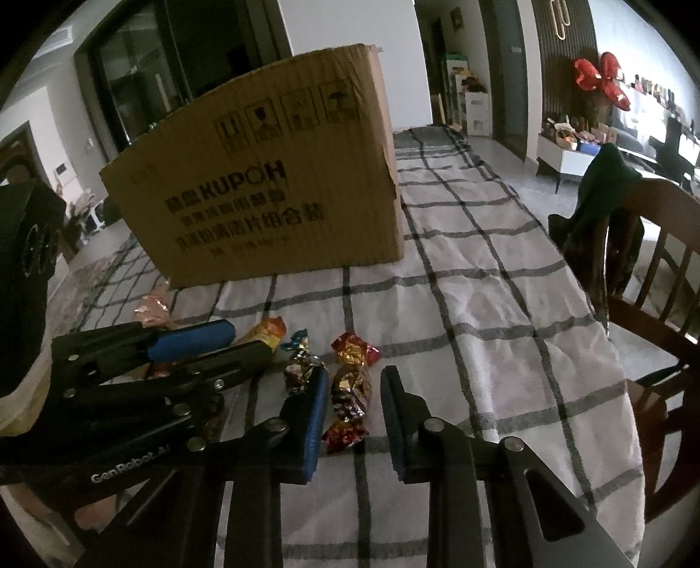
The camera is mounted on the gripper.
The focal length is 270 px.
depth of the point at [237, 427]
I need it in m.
about 0.131 m
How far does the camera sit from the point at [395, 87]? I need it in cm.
about 95.5 cm
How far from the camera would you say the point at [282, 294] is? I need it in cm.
about 19.8 cm
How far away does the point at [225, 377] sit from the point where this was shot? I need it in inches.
about 4.3 in
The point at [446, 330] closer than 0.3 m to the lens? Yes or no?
yes
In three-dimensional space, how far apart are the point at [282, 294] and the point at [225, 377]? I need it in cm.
about 9.7 cm
